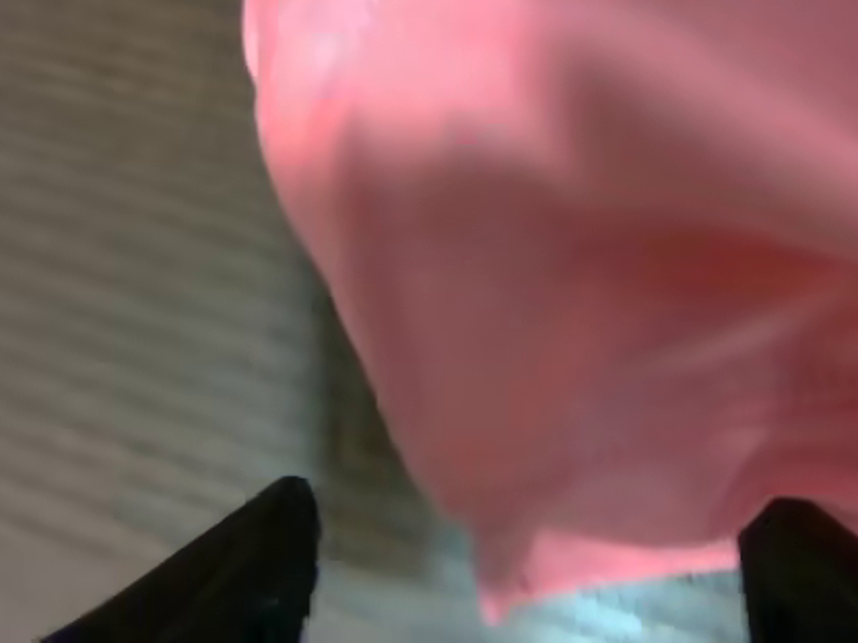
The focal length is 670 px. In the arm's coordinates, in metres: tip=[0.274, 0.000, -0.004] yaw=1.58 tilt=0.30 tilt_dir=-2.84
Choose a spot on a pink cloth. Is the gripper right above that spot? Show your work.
Pink cloth: at (718, 155)
Going straight down, the gripper lands at: (513, 486)
Offset right in the picture ~ 0.027 m
Offset up in the picture ~ 0.050 m
Picture right, in the arm's axes = (cos(yaw), sin(yaw)) = (cos(1.58), sin(1.58)) = (-0.009, 1.000)
Picture up, in the arm's axes = (-sin(yaw), cos(yaw)) = (-1.000, -0.009)
Move = offset right * picture right + offset up * picture up = 0.027 * (-0.009, 1.000) + 0.050 * (-1.000, -0.009) = (-0.050, 0.027) m
Goal = tip + move = (0.274, 0.000) + (-0.050, 0.027) = (0.224, 0.027) m
Length of the move = sqrt((-0.050)**2 + 0.027**2) = 0.057 m
Lined up (within 0.02 m)? 0.057 >= 0.02, so no
